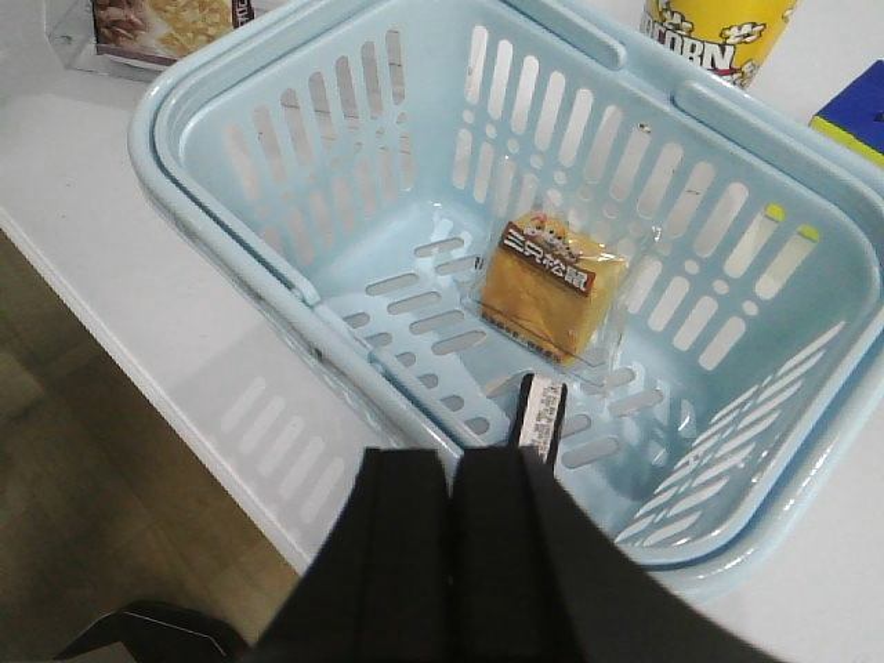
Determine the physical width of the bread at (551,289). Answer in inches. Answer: around 3.1 in
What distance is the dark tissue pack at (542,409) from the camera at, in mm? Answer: around 371 mm
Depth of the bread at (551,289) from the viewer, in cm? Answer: around 40.6 cm
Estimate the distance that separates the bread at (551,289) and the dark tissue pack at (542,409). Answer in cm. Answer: around 7.6 cm
